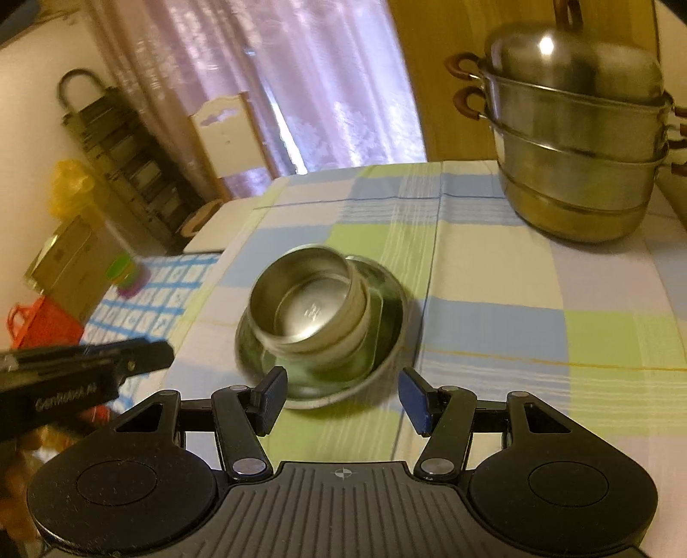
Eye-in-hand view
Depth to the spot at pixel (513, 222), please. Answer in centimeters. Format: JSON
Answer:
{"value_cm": 42.4}
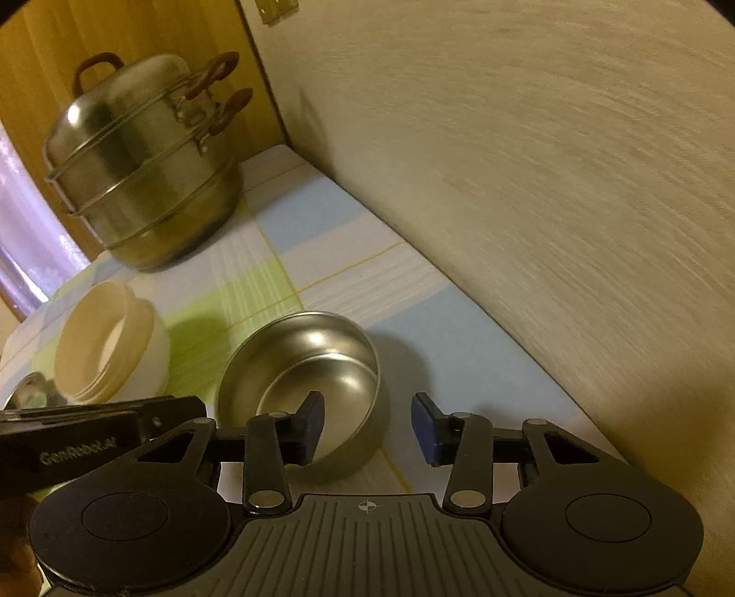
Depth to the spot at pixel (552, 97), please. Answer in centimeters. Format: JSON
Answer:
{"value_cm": 10.8}
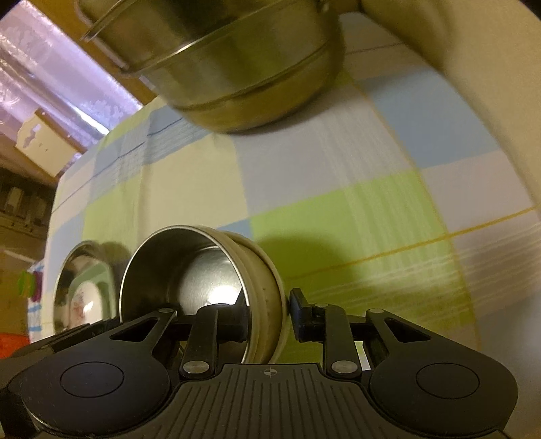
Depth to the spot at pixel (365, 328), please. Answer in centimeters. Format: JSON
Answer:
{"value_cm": 8.6}
